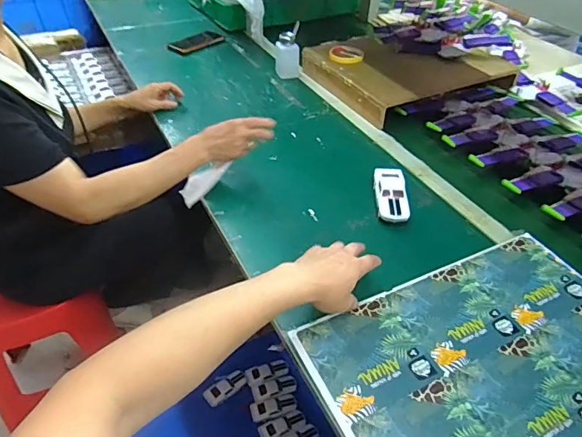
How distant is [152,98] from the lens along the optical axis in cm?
103.4

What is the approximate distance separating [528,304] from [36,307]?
3.207ft

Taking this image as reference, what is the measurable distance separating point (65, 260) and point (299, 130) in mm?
590

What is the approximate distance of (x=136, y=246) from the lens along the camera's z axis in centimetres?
102.0

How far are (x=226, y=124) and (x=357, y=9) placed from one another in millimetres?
1095

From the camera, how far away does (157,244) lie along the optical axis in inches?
40.49

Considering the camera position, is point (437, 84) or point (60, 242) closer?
point (60, 242)

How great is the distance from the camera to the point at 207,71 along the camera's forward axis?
1220mm

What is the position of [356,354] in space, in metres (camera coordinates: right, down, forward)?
(0.088, 0.182, 0.561)

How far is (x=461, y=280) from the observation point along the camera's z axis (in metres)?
0.659

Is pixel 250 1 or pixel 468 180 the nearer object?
pixel 468 180

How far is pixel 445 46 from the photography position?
3.843ft

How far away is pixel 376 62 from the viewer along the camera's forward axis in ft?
3.735

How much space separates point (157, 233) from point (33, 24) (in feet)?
4.945

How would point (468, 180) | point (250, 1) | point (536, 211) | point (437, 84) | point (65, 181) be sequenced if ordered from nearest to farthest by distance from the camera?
point (65, 181)
point (536, 211)
point (468, 180)
point (437, 84)
point (250, 1)

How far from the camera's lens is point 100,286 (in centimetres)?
101.8

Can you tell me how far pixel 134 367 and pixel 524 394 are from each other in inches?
18.40

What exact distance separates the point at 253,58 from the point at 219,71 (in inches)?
5.09

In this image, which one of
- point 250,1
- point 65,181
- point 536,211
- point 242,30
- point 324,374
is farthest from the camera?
point 242,30

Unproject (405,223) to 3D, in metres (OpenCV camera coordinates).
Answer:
(0.199, 0.010, 0.742)

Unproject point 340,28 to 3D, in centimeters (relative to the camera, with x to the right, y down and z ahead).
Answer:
(17.7, -66.5, 156.0)

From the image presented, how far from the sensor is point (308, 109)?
3.495 ft

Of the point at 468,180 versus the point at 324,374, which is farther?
the point at 468,180
